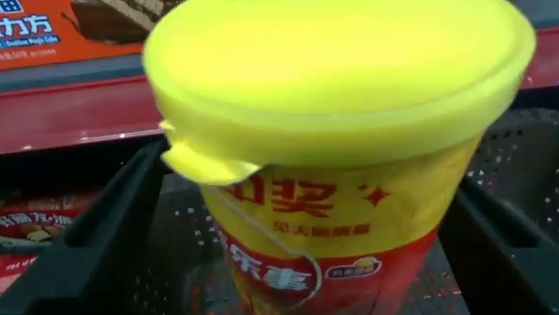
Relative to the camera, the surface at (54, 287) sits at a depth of 6.3 cm.
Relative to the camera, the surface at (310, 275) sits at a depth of 7.6 cm.
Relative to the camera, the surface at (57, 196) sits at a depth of 49.9 cm.
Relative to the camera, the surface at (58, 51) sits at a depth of 20.7 cm.
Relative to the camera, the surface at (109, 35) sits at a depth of 20.5 cm.
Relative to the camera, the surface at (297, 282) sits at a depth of 7.9 cm.
